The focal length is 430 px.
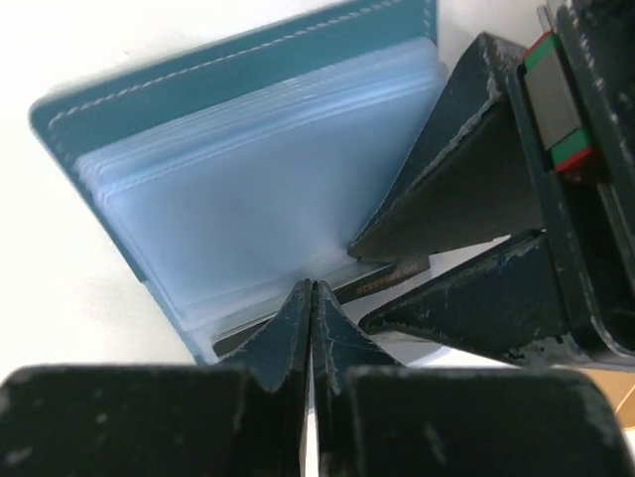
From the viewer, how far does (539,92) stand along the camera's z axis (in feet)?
0.269

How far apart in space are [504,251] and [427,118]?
62 millimetres

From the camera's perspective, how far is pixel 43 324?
0.133m

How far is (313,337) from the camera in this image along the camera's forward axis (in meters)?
0.097

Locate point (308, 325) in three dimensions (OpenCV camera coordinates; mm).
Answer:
(-2, 20, 101)

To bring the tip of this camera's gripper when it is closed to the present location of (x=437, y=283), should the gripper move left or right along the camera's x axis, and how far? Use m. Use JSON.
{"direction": "right", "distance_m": 0.031}

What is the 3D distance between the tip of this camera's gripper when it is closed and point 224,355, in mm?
40

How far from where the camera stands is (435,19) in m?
0.122

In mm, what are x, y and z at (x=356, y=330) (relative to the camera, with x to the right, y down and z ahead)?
(9, 21, 99)

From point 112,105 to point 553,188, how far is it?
100 millimetres

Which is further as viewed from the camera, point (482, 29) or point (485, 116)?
point (482, 29)

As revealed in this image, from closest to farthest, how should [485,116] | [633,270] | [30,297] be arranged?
[633,270], [485,116], [30,297]

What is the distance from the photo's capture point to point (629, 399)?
246 mm

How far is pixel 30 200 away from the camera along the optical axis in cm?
11.2

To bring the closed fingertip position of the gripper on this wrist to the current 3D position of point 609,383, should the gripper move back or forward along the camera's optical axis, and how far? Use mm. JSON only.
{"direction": "forward", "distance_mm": 68}

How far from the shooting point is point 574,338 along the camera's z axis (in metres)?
0.064

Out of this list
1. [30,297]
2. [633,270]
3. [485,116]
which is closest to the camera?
[633,270]

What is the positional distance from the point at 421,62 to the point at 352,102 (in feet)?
0.077

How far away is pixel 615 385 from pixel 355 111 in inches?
7.90

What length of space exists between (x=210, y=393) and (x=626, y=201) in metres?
0.062

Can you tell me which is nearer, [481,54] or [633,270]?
[633,270]

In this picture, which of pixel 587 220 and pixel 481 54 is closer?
pixel 587 220

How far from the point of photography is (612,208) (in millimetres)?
67

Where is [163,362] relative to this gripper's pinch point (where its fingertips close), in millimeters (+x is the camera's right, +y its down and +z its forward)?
(-55, 28, 8)

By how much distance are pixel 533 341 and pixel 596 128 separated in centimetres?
3.6

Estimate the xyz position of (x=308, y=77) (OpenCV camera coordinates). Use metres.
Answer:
(-0.003, -0.045, 0.119)

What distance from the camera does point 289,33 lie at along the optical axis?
111mm
